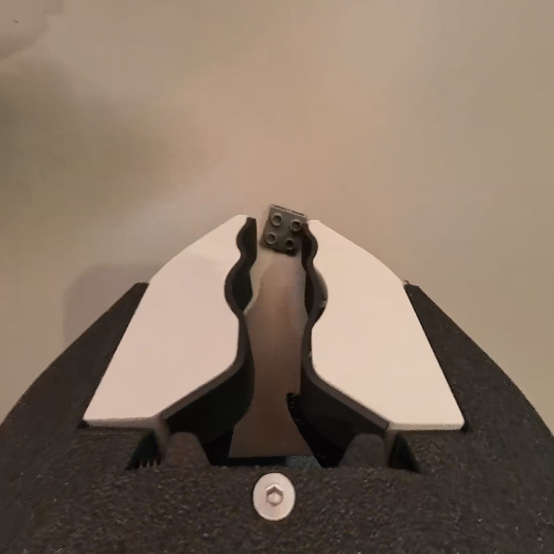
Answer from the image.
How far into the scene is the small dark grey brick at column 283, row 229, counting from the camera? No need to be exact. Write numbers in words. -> fifteen centimetres
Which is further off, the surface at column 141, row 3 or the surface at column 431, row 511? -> the surface at column 141, row 3
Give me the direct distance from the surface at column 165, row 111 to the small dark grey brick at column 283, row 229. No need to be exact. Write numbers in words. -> eight centimetres
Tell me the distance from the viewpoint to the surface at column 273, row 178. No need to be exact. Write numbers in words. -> sixteen centimetres
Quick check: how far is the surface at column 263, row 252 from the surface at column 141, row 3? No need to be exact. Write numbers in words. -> fifteen centimetres
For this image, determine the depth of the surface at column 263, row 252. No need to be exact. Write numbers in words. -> fifteen centimetres
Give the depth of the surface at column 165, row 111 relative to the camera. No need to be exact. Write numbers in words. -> sixteen centimetres
